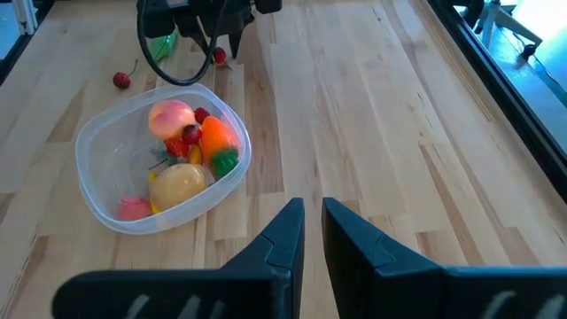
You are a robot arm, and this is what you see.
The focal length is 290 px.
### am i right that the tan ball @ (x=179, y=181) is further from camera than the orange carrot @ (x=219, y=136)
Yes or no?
no

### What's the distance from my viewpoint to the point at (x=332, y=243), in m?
0.088 meters

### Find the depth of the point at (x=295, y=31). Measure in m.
0.510 meters

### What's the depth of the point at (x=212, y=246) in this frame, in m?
0.295 meters

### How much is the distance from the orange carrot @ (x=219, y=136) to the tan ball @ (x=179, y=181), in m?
0.072 meters

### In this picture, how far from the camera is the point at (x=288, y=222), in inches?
3.2 inches

